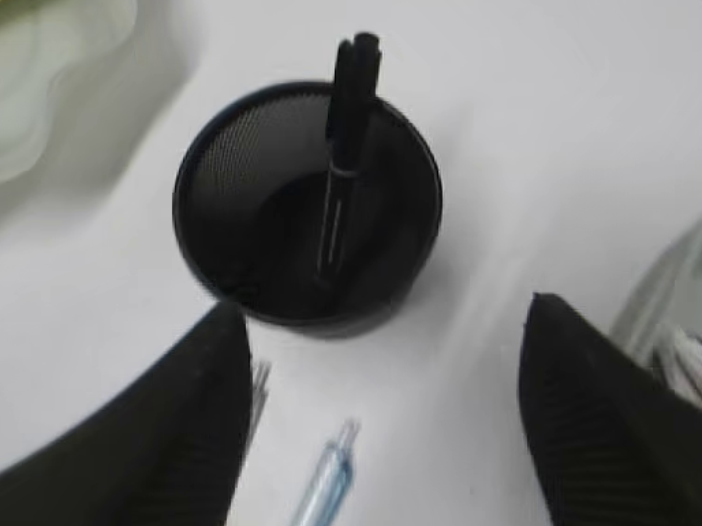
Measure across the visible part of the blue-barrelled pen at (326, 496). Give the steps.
Actual span ≈ 1.6 cm
Edges: (306, 487), (342, 503)
Apparent span = √((342 − 306)² + (503 − 487)²) = 39 px
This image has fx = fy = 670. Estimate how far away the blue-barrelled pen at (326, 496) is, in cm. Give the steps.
Depth = focal length × actual span / apparent span = 670 × 1.6 / 39 = 27.5 cm
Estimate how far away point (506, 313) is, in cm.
29.4
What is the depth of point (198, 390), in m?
0.091
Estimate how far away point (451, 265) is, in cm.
29.8
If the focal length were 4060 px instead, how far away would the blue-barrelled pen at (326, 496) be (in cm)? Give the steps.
Depth = focal length × actual span / apparent span = 4060 × 1.6 / 39 = 166.6 cm
